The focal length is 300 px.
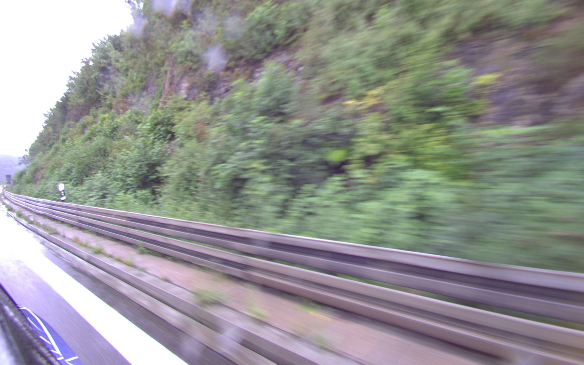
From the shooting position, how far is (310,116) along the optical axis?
6.28 meters

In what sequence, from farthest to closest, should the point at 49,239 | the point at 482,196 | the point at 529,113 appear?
the point at 49,239, the point at 529,113, the point at 482,196

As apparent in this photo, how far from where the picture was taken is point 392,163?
507 centimetres

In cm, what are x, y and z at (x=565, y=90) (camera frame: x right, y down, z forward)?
(451, -143, 491)

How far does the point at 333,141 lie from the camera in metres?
5.93

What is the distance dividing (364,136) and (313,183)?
133cm

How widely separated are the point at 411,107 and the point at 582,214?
404 cm

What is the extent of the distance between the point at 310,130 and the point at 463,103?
290 centimetres

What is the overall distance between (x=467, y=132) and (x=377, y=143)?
1.72 meters

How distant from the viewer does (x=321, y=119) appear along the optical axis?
21.4 ft

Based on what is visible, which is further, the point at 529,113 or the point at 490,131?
the point at 529,113

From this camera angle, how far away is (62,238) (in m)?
8.22

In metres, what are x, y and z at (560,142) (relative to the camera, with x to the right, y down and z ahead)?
(3.97, -0.55, 4.42)

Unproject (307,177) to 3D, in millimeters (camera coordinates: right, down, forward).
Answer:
(401, -86, 6076)

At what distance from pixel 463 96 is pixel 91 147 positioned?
20.1m

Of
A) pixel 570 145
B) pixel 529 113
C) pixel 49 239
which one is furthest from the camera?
pixel 49 239

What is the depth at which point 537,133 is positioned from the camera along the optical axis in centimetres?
436

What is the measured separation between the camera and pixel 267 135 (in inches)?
269

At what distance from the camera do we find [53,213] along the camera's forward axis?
11.6 meters

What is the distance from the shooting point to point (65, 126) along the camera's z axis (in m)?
50.9

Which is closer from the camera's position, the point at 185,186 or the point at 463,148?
the point at 463,148

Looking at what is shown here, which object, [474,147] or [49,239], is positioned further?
[49,239]

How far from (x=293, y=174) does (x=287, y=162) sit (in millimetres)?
255
